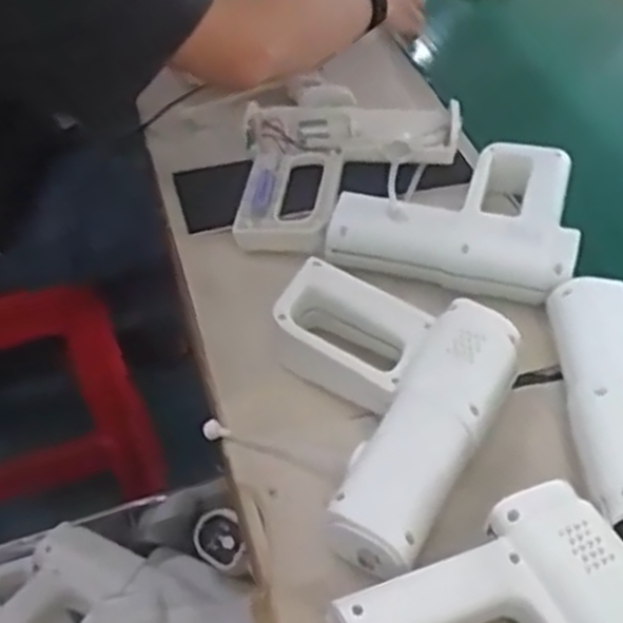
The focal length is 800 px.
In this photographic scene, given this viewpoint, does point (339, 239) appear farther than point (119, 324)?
No

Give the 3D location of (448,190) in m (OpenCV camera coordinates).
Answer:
(0.142, -0.126, 0.832)

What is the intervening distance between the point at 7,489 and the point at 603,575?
3.483ft

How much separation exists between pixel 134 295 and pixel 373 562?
36.78 inches

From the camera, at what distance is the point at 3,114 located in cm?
87.5

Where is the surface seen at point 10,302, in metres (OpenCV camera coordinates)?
(-0.401, -0.013, 1.049)

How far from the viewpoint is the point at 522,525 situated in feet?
1.654

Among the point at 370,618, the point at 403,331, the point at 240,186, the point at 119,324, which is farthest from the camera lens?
the point at 119,324

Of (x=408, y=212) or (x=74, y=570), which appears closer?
(x=408, y=212)

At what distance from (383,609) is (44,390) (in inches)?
45.09

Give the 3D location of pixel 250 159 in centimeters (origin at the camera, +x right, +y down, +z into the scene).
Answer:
(-6.3, -15.6, 81.4)

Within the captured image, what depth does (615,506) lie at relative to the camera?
1.719ft

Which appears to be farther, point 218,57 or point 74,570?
point 74,570

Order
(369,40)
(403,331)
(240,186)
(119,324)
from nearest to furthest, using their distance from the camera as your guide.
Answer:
(403,331) → (240,186) → (369,40) → (119,324)

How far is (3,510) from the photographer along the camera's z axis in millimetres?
1309

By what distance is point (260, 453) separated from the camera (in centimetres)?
59.6

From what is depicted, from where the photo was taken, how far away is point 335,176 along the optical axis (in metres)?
0.790

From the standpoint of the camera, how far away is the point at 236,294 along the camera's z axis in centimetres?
71.8

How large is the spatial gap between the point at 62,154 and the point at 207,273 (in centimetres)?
31.2

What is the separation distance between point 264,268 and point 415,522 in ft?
0.986

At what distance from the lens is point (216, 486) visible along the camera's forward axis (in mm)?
987

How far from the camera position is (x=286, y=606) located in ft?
1.719

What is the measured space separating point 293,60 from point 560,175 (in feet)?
0.913
